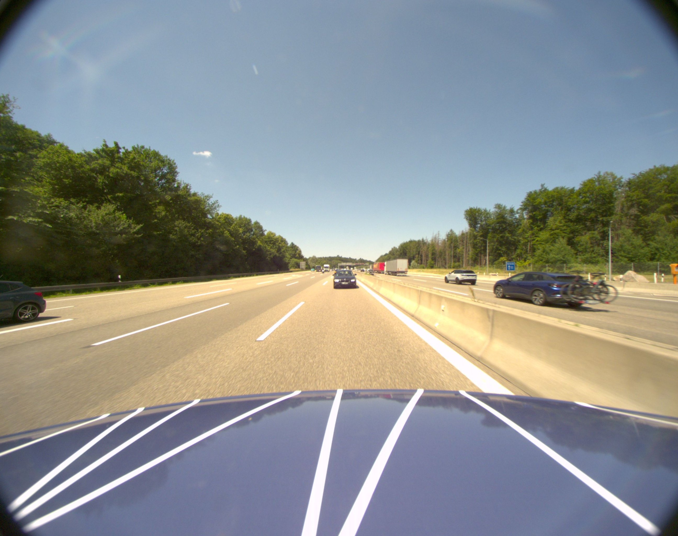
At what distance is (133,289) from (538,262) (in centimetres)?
7613

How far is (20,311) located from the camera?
25.2 ft

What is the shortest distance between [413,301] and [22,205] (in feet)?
94.4

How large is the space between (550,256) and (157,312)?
69.0m

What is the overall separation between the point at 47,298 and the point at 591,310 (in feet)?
64.8

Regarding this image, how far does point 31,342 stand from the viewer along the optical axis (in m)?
6.06

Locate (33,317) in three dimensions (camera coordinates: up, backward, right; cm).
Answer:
(-156, -803, -1036)

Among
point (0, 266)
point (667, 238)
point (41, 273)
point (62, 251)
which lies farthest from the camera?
point (667, 238)

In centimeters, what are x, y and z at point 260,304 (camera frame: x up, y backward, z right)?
(-165, -1154, -388)

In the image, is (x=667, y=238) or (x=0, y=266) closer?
(x=0, y=266)

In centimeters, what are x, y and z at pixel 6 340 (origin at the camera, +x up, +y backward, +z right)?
(-183, -622, -872)

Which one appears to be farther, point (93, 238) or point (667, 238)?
point (667, 238)

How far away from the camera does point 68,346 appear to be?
18.5 ft

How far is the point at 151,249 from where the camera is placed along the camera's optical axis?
96.6 feet

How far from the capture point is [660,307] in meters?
7.28

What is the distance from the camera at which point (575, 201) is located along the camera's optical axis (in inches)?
2244

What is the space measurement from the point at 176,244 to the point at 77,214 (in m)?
12.3

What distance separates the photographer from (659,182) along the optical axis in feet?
145

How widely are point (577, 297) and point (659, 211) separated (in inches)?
2418

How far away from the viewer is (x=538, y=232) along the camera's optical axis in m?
70.1

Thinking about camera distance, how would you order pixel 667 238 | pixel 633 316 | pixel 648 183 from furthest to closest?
1. pixel 648 183
2. pixel 667 238
3. pixel 633 316

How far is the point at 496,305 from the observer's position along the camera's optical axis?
12.0 meters

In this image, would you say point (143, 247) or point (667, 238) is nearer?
point (143, 247)
